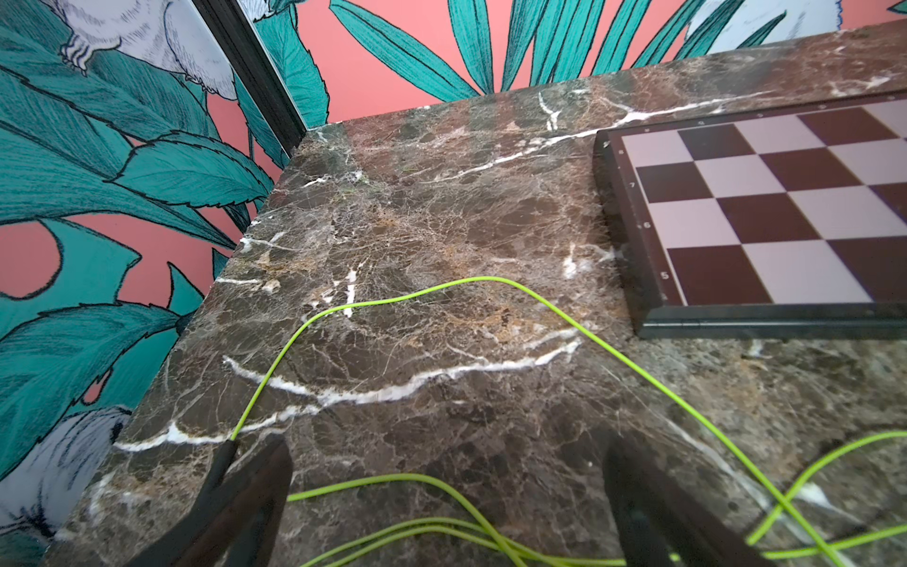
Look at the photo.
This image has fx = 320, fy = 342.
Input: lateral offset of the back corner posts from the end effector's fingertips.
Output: Centering the tool tip on the back corner posts calls for a sideways translation of 0.223 metres left.
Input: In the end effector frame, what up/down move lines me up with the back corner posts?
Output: In the eye-in-hand camera, the up/down gap between the gripper's aim and the back corner posts is 0.121 metres up.
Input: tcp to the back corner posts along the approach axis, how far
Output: For the fingertips to be even with the back corner posts, the arm must advance 0.362 metres.
